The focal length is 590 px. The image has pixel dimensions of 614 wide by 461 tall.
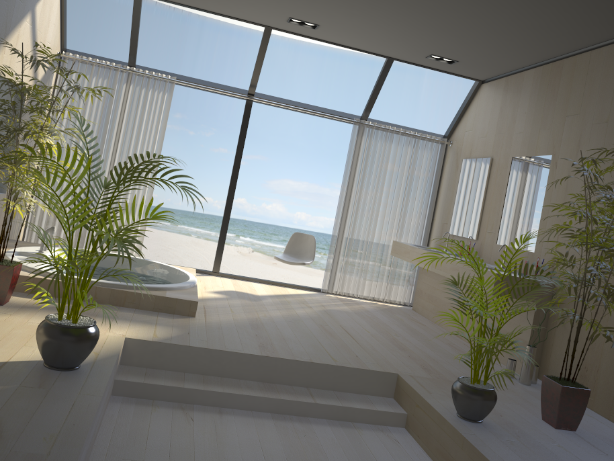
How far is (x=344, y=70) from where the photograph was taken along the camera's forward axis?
55.9 feet

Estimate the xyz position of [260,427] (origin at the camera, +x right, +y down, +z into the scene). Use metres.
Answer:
(-0.26, 1.12, 3.50)

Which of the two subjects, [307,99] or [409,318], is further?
[307,99]

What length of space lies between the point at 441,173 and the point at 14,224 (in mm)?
4782

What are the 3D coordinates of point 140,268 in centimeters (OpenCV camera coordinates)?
(-166, 37, 601)

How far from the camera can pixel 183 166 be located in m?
16.6

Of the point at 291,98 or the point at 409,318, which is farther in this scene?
the point at 291,98

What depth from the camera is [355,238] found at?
7066 mm

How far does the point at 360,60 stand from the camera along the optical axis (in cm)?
1702

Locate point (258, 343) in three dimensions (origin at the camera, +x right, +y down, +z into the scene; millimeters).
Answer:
(-341, 792, 4266)

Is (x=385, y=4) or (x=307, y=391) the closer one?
(x=307, y=391)

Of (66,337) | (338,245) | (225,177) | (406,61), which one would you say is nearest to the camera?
(66,337)

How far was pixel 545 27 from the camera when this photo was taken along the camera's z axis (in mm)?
4567

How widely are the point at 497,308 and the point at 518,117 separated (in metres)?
2.99

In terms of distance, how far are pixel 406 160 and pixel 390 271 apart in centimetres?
135

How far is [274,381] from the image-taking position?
401cm

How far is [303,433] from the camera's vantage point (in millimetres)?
3534

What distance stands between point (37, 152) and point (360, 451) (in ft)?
9.33

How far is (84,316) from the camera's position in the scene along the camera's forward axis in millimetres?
3207

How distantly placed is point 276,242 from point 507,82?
11751mm

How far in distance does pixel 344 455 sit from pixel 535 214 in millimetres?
2950

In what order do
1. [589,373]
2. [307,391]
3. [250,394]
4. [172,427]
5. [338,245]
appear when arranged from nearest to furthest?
[172,427] → [250,394] → [307,391] → [589,373] → [338,245]

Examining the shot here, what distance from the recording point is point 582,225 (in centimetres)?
459
